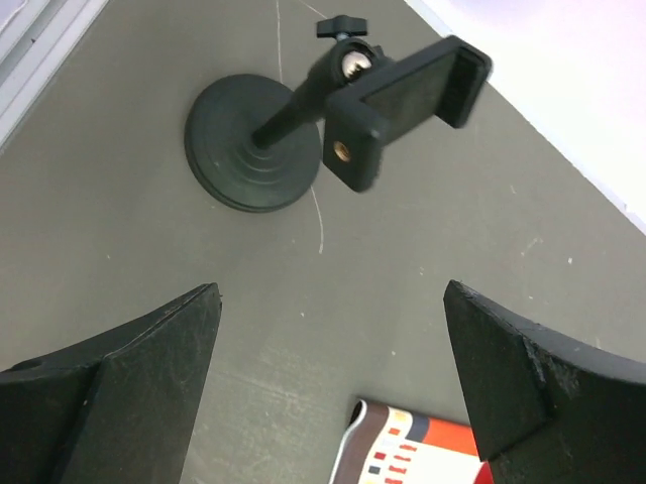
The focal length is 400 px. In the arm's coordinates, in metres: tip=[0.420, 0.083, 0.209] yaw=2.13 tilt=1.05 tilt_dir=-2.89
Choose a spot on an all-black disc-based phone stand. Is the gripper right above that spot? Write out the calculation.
All-black disc-based phone stand: pixel (252, 140)
Where the gripper would land: (225, 288)
Offset right in the picture: about 0.013 m
Offset up in the picture: about 0.116 m
Picture right, in the arm's axes = (cos(yaw), sin(yaw)) = (cos(2.13), sin(2.13)) = (-0.531, 0.848)
Picture up, in the arm's axes = (-sin(yaw), cos(yaw)) = (-0.848, -0.531)
Move = offset right * picture right + offset up * picture up = 0.013 * (-0.531, 0.848) + 0.116 * (-0.848, -0.531) = (-0.105, -0.051) m
Goal = tip + move = (0.420, 0.083) + (-0.105, -0.051) = (0.315, 0.032) m
Distance to move = sqrt((-0.105)^2 + (-0.051)^2) = 0.117 m
Lined up (within 0.02 m)? 0.117 >= 0.02, so no
